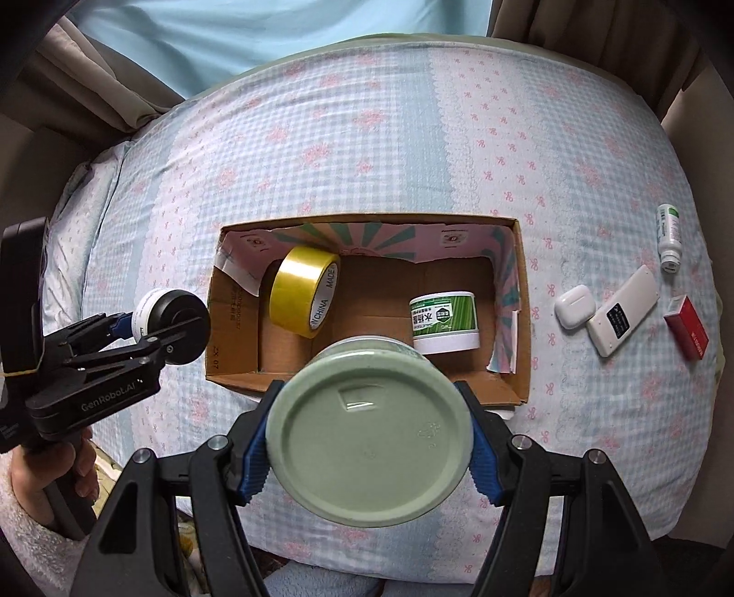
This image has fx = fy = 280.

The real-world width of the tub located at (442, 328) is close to 6.2 centimetres.
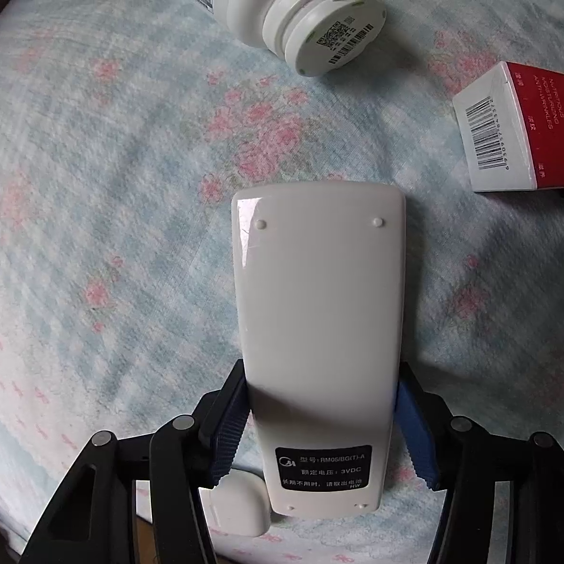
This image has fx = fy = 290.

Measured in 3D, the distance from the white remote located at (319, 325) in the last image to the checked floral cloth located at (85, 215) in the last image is 12.1 centimetres.
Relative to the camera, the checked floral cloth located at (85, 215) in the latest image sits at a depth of 9.9 centimetres.
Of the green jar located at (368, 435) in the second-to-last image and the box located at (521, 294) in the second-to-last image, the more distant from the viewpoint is the box.
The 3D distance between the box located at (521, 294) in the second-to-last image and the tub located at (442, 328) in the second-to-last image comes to 7.9 centimetres.
